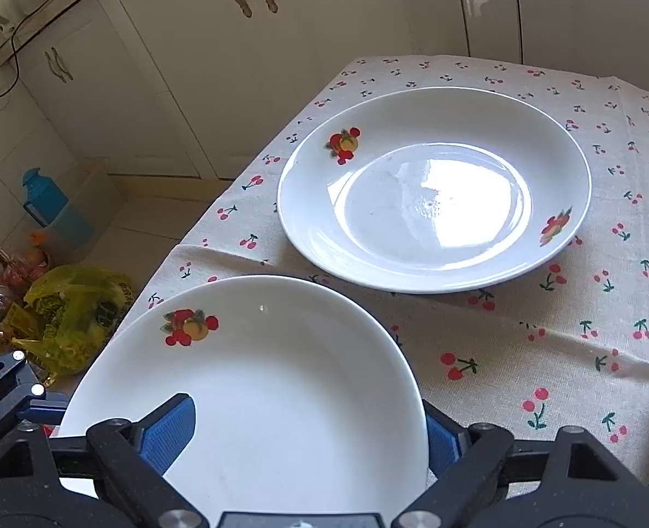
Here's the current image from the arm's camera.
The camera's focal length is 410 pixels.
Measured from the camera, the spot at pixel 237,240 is 266 mm away.
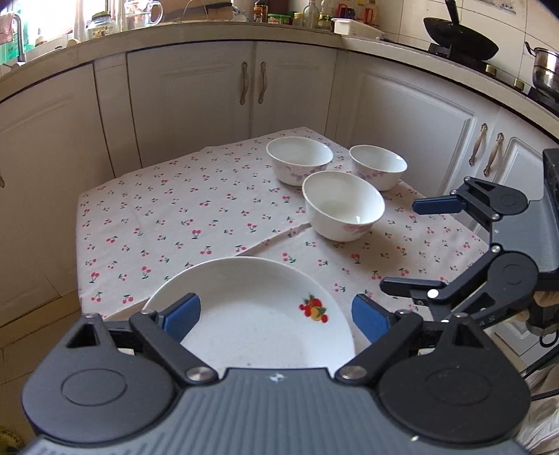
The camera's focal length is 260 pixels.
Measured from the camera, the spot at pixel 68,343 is 63 mm away.
